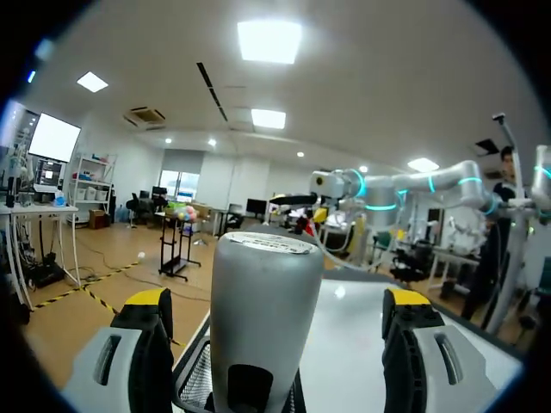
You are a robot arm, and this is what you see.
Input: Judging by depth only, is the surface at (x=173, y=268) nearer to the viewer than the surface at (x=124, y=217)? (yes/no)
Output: Yes
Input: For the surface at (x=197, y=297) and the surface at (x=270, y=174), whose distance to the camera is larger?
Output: The surface at (x=270, y=174) lies farther out.
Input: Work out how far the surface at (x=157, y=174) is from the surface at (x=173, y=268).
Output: Roughly 4.05 m.
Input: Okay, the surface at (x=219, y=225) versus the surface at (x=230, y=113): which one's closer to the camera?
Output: It looks like the surface at (x=230, y=113) is nearer.
